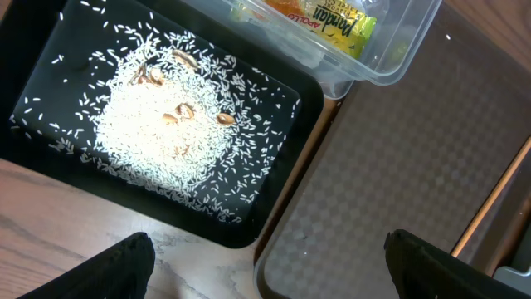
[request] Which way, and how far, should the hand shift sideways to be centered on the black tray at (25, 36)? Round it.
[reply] Looks like 21 cm to the left.
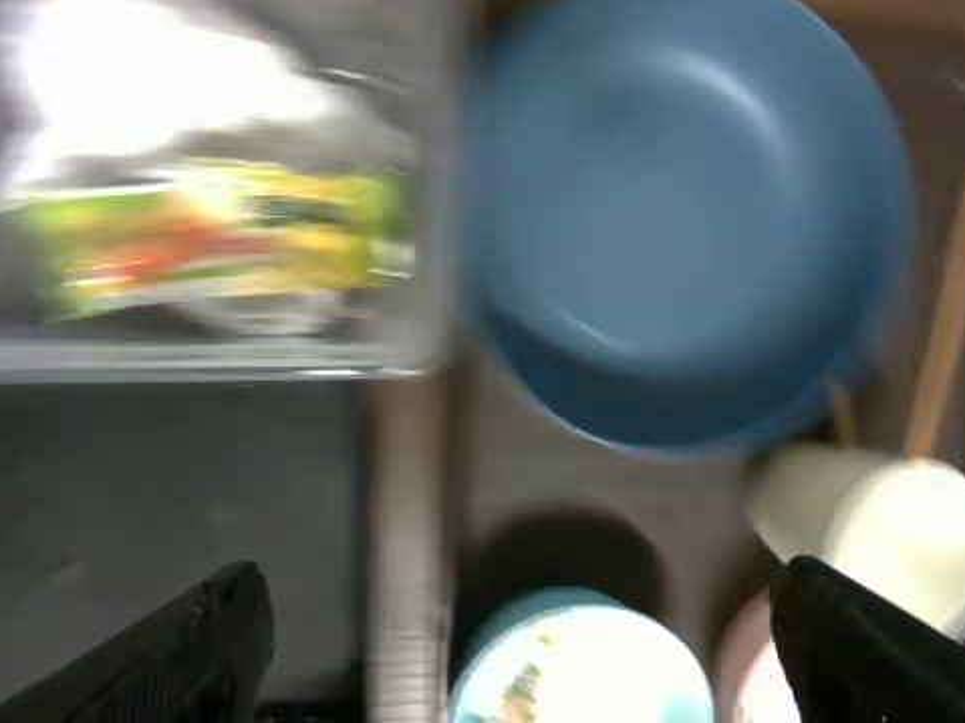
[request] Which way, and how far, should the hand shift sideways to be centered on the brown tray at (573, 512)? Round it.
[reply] Looks like 3 cm to the right.
